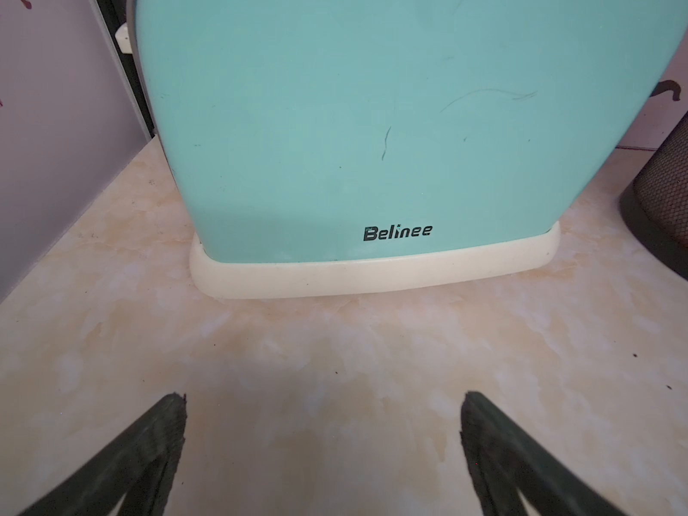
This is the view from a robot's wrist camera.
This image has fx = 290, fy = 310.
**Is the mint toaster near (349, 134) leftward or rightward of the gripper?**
Right, as far as I can tell.

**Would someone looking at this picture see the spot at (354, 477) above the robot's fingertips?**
No.

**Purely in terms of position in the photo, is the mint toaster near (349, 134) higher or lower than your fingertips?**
The mint toaster near (349, 134) is higher in the photo.

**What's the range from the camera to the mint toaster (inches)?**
Maybe 5.2 inches.

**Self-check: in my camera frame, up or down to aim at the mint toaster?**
It's up.

